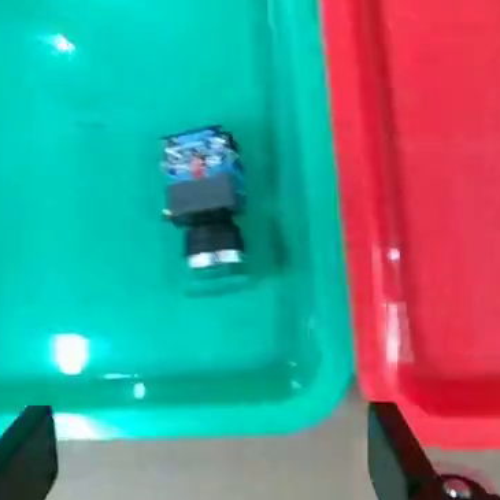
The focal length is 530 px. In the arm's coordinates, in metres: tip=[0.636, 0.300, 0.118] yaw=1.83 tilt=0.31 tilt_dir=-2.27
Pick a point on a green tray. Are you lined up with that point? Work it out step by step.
Green tray: pixel (13, 219)
Where the gripper would land: (269, 360)
Offset right in the image ≈ -0.145 m
Offset up in the image ≈ 0.076 m
Image right, in the arm's axes = (cos(yaw), sin(yaw)) = (cos(1.83), sin(1.83)) = (-0.256, 0.967)
Image up, in the arm's axes = (-sin(yaw), cos(yaw)) = (-0.967, -0.256)
Move = offset right * image right + offset up * image up = -0.145 * (-0.256, 0.967) + 0.076 * (-0.967, -0.256) = (-0.036, -0.160) m
Goal = tip + move = (0.636, 0.300) + (-0.036, -0.160) = (0.600, 0.140) m
Distance to move = sqrt((-0.036)^2 + (-0.160)^2) = 0.164 m
Lined up (within 0.02 m)? 0.164 >= 0.02, so no
